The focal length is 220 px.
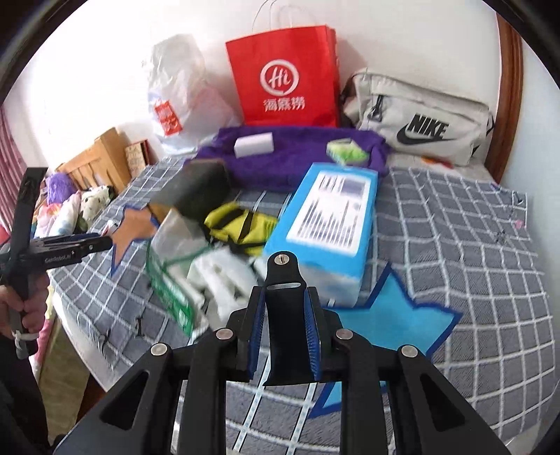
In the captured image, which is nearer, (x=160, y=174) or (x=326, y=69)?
(x=326, y=69)

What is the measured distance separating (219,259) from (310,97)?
385 mm

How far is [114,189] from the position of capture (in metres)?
0.913

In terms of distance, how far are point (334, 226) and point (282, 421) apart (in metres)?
0.179

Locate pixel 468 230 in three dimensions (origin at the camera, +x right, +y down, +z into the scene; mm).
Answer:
(270, -12, 231)

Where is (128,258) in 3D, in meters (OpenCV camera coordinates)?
(-0.250, 0.032, 0.280)

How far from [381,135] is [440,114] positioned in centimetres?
14.7

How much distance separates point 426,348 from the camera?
5.80 inches

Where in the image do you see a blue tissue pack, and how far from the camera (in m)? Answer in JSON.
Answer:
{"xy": [332, 224], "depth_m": 0.196}

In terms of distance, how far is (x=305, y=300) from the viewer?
109mm

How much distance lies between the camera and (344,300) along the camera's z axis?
0.195 meters

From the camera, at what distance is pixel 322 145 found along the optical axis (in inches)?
16.48

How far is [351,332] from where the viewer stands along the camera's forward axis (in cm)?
7.6

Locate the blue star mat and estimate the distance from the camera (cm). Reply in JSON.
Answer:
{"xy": [388, 315], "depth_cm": 18.1}

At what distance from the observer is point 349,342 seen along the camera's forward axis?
0.070m

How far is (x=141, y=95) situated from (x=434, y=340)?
3.410ft

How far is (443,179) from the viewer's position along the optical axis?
31.8 cm

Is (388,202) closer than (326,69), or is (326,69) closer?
(388,202)

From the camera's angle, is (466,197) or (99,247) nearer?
(99,247)
